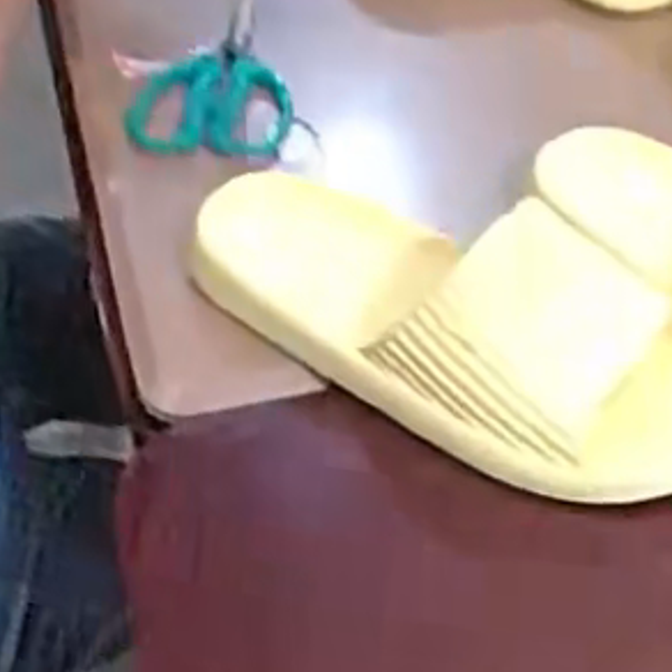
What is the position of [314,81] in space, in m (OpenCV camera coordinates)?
(-0.012, -0.148, 0.777)

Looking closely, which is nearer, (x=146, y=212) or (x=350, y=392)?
(x=350, y=392)

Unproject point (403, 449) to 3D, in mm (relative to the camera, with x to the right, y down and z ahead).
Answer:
(29, 48, 563)

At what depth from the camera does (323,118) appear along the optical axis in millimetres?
770

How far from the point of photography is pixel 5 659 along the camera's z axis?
88.3 centimetres

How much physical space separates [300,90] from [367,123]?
47mm

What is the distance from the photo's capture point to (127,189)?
2.242 feet

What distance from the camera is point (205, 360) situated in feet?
1.993

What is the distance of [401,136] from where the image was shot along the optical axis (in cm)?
75.5

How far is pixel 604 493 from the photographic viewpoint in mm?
533

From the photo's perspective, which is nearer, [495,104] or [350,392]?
[350,392]

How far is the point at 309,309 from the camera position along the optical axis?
1.942 ft

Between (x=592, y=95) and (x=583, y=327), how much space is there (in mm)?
223

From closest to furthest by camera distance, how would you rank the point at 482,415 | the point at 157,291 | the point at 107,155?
the point at 482,415 < the point at 157,291 < the point at 107,155

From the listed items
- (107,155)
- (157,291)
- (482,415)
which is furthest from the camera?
(107,155)

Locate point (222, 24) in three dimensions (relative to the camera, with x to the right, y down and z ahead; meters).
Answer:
(-0.065, -0.181, 0.776)

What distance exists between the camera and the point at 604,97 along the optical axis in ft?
2.392

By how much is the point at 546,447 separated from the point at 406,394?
0.219 feet

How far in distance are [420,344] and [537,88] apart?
0.262 metres

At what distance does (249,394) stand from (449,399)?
0.095m

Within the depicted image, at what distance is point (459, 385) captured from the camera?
0.544 m

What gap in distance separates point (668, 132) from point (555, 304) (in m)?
0.189

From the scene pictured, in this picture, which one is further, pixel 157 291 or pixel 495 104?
pixel 495 104
